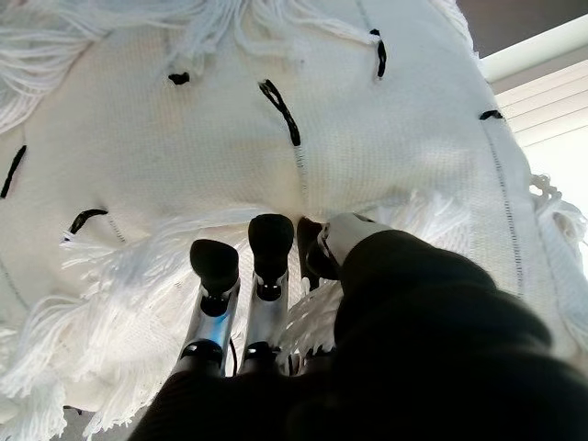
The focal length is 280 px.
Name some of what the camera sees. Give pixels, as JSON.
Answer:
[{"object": "cushion", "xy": [276, 119]}]

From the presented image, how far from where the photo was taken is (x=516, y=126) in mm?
1432

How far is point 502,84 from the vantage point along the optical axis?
4.607ft
